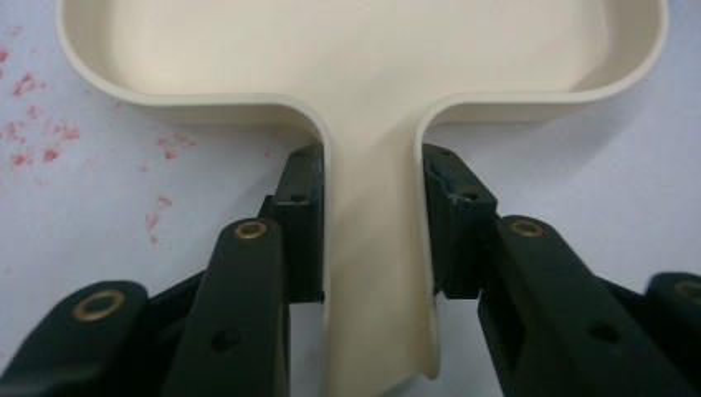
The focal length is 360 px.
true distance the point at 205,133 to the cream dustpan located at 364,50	6 cm
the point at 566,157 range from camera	12 cm
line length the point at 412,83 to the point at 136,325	10 cm
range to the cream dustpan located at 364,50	12 cm
